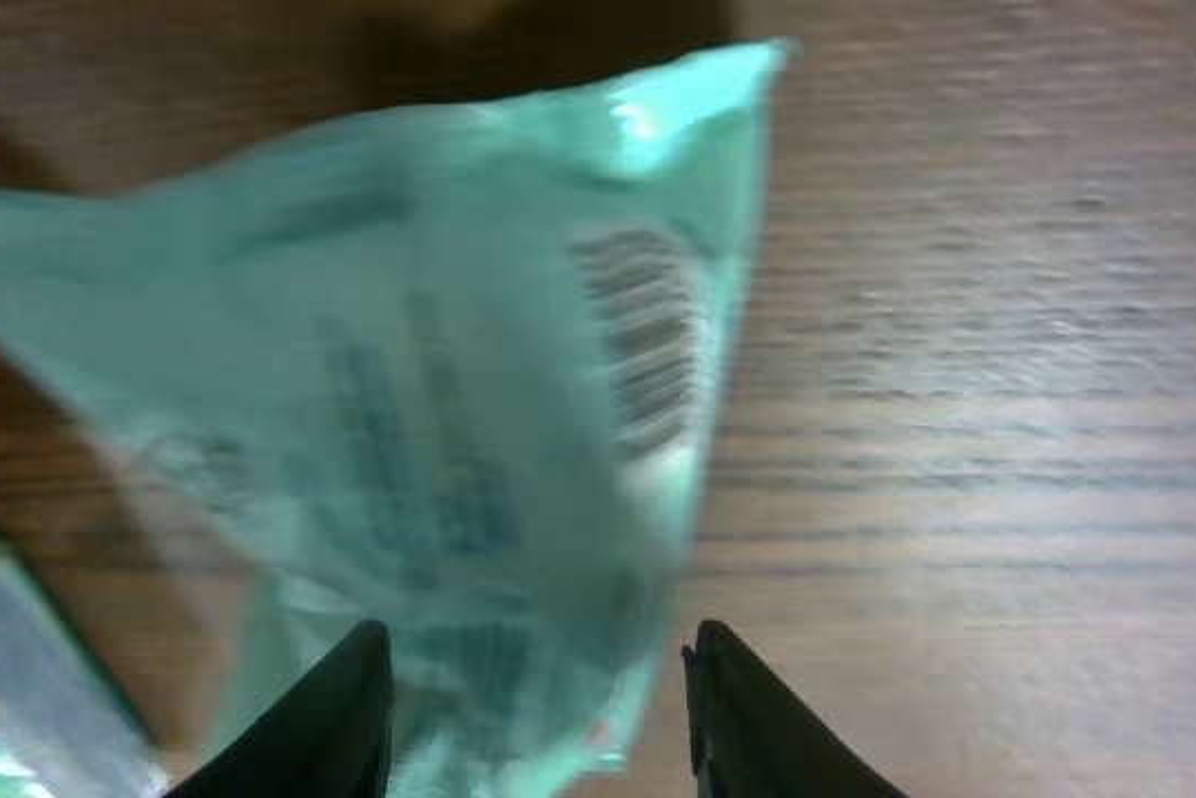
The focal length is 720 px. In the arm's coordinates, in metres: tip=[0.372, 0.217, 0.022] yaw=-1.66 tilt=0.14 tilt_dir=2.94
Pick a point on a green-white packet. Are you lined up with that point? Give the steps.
Green-white packet: pixel (388, 324)
Going straight down, the gripper lands at: (532, 585)
Offset right in the image ≈ -0.019 m
Offset up in the image ≈ 0.040 m
Image right, in the arm's axes = (cos(yaw), sin(yaw)) = (cos(-1.66), sin(-1.66)) = (-0.089, -0.996)
Image up, in the arm's axes = (-sin(yaw), cos(yaw)) = (0.996, -0.089)
Move = offset right × image right + offset up × image up = -0.019 × (-0.089, -0.996) + 0.040 × (0.996, -0.089) = (0.042, 0.015) m
Goal = tip + move = (0.372, 0.217) + (0.042, 0.015) = (0.414, 0.232) m
Length of the move = √(0.042² + 0.015²) = 0.045 m
Lined up (within 0.02 m)? 0.045 ≥ 0.02, so no
